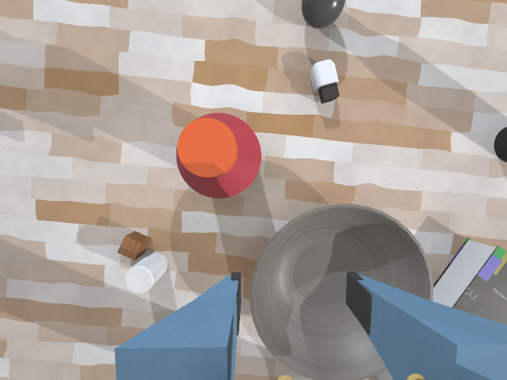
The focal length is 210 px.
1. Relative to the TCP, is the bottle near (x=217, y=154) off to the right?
no
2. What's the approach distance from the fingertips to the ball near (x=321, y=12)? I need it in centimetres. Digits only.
9
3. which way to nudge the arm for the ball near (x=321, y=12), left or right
right
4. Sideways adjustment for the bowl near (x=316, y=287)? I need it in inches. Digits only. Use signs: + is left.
-2
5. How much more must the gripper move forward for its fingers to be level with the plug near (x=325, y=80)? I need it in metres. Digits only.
0.10
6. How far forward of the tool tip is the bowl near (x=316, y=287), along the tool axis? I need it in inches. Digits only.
5
